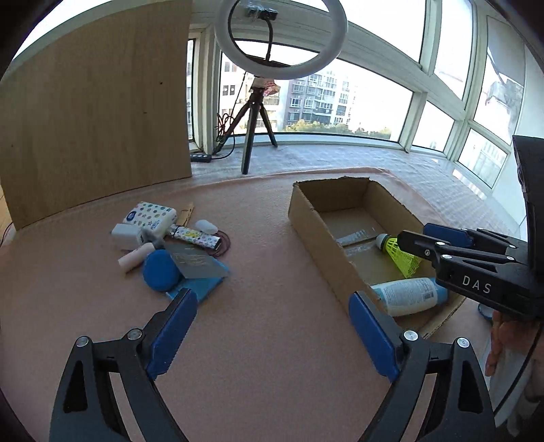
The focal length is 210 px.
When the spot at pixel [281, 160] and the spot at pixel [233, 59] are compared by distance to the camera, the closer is the spot at pixel [233, 59].
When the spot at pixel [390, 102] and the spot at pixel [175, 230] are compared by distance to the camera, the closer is the spot at pixel [175, 230].
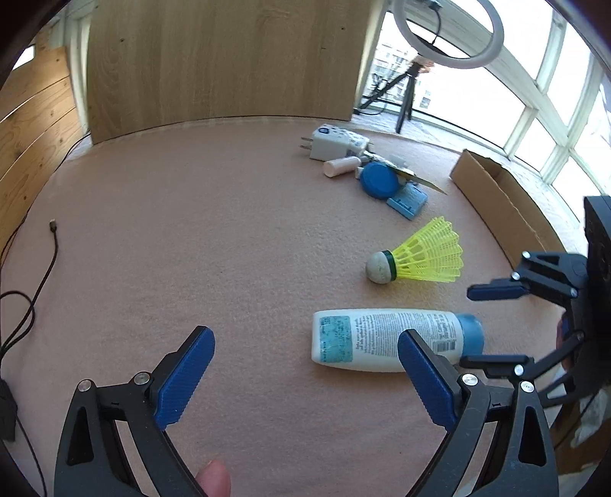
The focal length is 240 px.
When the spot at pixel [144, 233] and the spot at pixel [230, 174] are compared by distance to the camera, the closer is the spot at pixel [144, 233].
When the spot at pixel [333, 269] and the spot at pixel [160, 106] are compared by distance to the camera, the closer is the spot at pixel [333, 269].
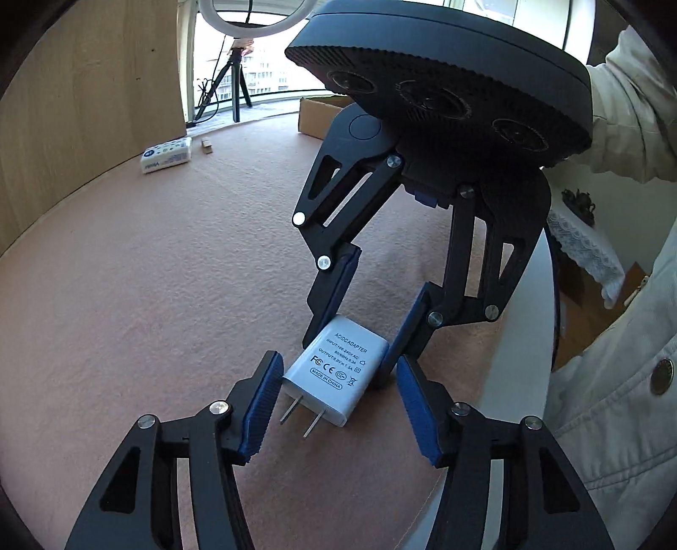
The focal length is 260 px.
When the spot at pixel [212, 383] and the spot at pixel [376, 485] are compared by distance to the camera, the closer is the spot at pixel [376, 485].
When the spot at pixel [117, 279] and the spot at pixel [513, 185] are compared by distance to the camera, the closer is the spot at pixel [513, 185].
